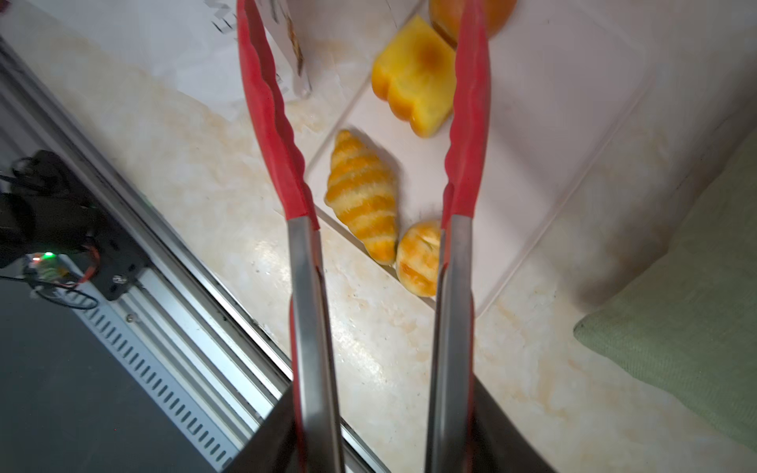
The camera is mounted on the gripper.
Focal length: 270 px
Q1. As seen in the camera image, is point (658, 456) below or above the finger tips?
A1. Below.

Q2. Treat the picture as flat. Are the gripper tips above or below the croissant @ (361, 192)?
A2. Below.

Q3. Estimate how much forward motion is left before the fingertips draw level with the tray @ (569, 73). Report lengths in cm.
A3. 30.3 cm.

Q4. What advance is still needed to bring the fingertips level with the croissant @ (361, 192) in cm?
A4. 20.6 cm.

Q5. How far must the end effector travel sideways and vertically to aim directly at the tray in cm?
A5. 22.2 cm to the right; 10.6 cm up.

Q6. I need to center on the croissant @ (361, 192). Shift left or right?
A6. Left.

